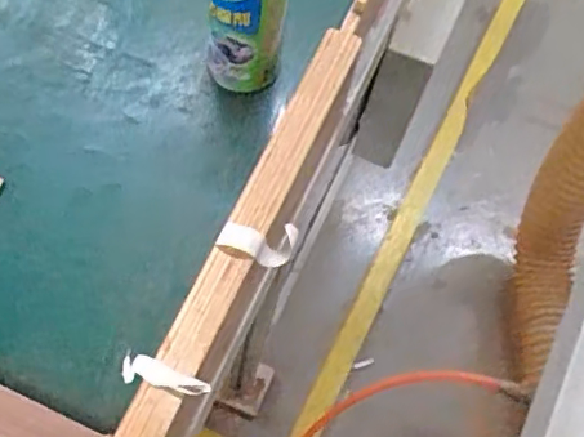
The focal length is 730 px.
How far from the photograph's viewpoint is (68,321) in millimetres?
564

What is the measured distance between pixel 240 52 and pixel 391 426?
36.35 inches

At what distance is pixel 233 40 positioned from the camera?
594 mm

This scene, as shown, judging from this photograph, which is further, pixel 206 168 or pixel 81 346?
pixel 206 168

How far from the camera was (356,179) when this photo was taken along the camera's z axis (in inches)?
61.39

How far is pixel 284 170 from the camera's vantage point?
0.524 meters

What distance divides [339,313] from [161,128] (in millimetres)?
904

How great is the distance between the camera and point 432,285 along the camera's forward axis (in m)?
1.517

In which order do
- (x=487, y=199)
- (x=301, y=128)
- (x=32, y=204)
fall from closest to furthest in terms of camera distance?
(x=301, y=128) → (x=32, y=204) → (x=487, y=199)

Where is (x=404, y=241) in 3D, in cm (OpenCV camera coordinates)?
(23.5, 5.1, 157.9)

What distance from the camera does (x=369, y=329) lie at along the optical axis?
1.469m

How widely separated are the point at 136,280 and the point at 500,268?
1112mm

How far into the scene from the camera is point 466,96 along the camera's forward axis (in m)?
1.777

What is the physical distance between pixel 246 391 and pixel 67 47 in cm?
81.8

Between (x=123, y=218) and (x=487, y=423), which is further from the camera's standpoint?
(x=487, y=423)

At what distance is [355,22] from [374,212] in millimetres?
1012

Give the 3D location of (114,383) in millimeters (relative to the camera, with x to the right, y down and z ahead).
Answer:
(-136, 126, 545)

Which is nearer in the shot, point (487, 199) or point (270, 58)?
point (270, 58)

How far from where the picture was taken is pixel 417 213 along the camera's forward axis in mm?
1604

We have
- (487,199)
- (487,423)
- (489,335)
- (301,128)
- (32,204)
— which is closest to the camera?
(301,128)

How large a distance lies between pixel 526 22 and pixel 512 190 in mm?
489

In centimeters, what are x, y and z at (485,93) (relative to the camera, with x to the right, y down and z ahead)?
(43.9, -28.2, 175.4)

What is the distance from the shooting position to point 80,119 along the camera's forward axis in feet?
2.088
